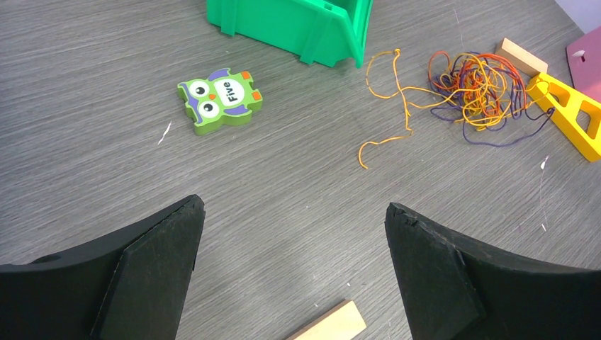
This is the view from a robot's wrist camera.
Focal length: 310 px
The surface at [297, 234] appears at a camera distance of 276 millimetres.
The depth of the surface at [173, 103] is 291 millimetres.
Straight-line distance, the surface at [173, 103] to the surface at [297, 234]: 170 millimetres.
